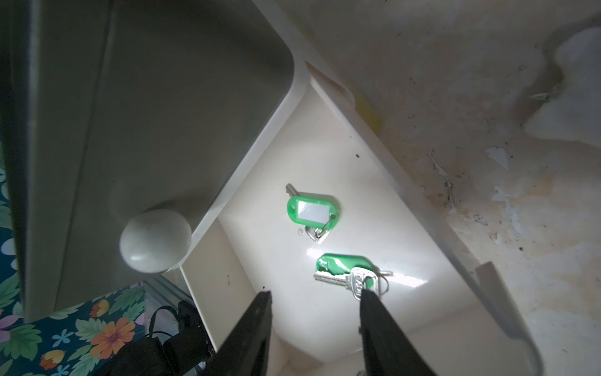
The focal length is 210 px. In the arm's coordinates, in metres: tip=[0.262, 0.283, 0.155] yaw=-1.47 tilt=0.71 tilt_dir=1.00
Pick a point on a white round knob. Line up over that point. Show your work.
White round knob: pixel (154, 241)
Spot straight below the gripper: (364, 255)
Gap right in the picture ≈ -0.057 m
Gap up in the picture ≈ 0.026 m
Picture right, in the arm's axes = (cos(yaw), sin(yaw)) = (cos(-1.47), sin(-1.47)) = (0.101, -0.995)
Picture up, in the arm's axes = (-sin(yaw), cos(yaw)) = (0.995, 0.101)
Move = gap right · picture right + gap up · picture up = -0.057 · (0.101, -0.995) + 0.026 · (0.995, 0.101) = (0.020, 0.059) m
New position = tip + move = (0.262, 0.283) + (0.020, 0.059) = (0.282, 0.342) m
Length of the move = √(0.020² + 0.059²) = 0.062 m
Already lined up (within 0.02 m)? 0.062 ≥ 0.02, so no
